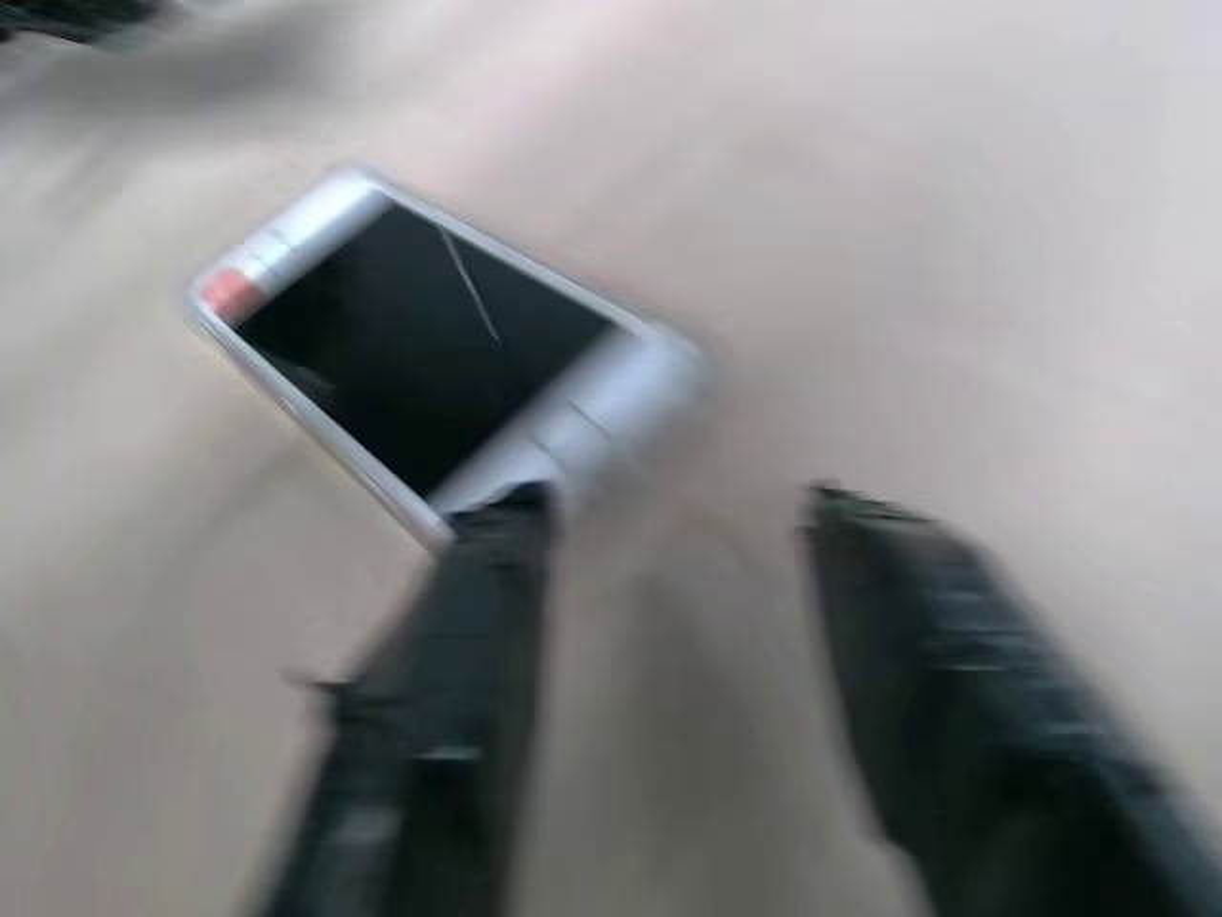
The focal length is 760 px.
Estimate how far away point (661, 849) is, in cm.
7.1
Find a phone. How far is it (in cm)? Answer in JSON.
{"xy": [566, 405], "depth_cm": 14.1}
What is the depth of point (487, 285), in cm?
16.7
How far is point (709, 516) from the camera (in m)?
0.12
